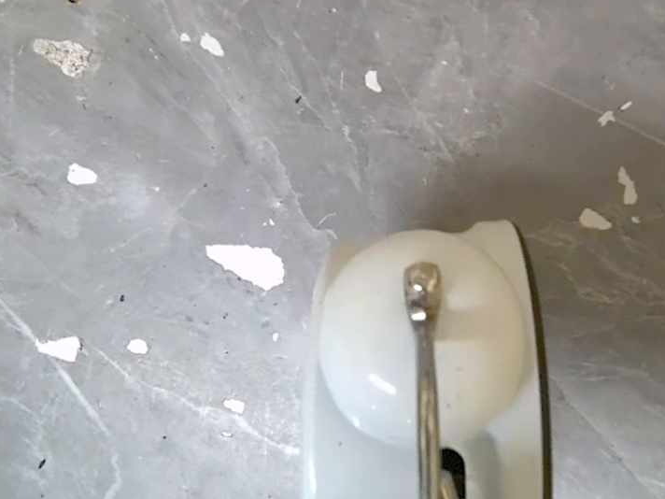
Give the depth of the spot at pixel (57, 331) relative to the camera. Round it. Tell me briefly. 23cm, roughly.
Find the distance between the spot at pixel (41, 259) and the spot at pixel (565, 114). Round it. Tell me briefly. Around 18cm, point to point.
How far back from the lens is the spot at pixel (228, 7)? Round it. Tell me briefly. Depth: 21cm.
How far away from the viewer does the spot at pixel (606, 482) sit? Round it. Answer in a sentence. The spot at pixel (606, 482) sits about 19cm away.
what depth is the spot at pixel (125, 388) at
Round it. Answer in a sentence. I'd say 22cm.
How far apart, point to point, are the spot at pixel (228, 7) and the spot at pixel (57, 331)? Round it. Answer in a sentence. It comes to 12cm.
